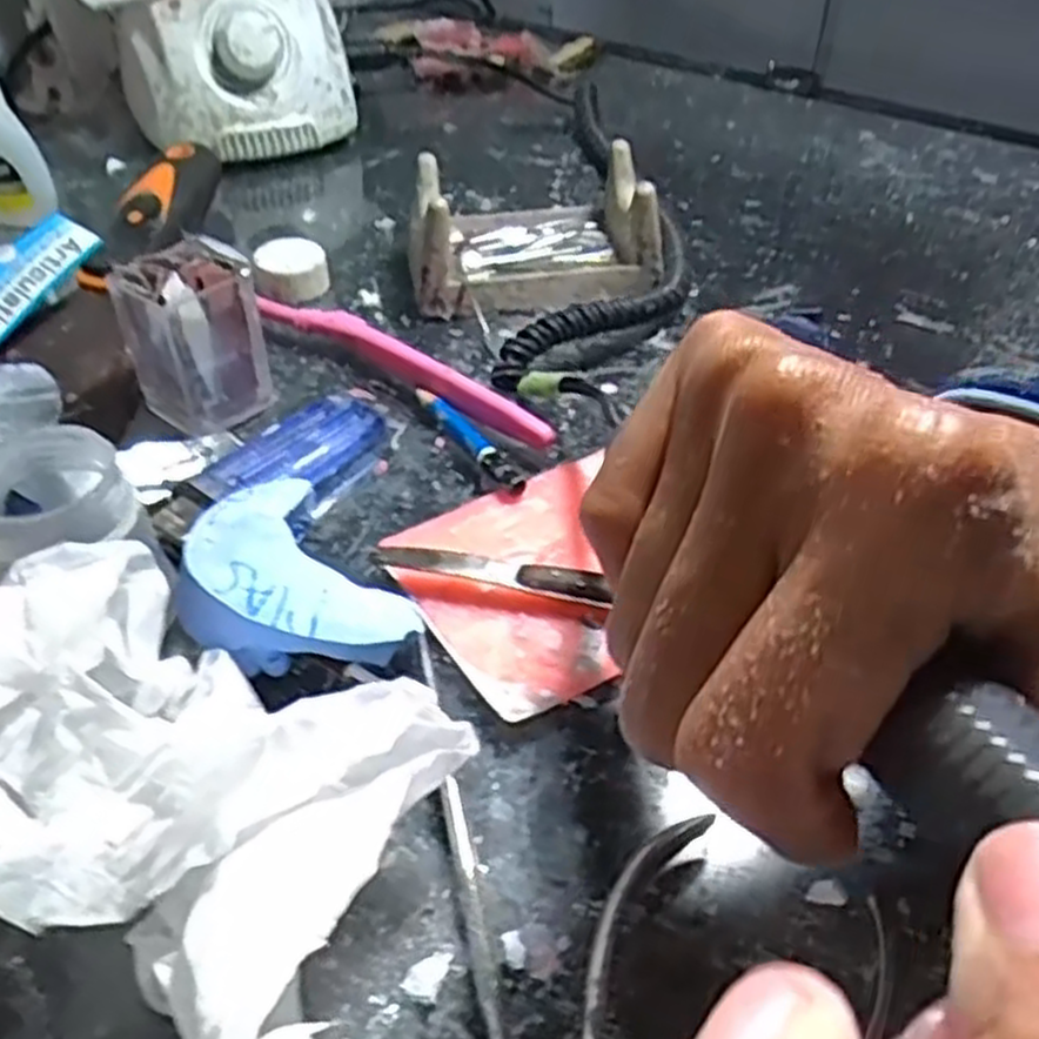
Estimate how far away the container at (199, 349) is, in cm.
30.9
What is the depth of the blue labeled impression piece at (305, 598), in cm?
24.6
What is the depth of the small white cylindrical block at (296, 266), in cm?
38.0
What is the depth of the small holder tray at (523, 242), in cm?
38.7
